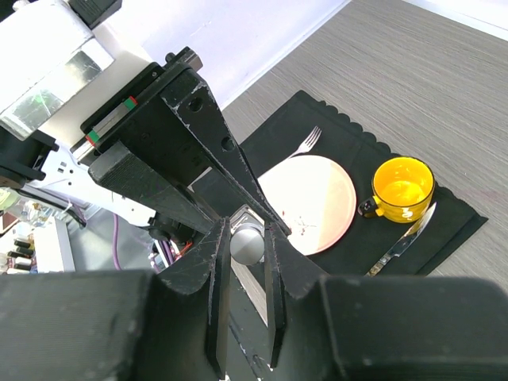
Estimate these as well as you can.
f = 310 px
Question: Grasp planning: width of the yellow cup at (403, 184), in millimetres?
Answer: Probably around 90 millimetres.

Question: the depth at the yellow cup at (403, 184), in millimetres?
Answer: The depth is 542 millimetres.

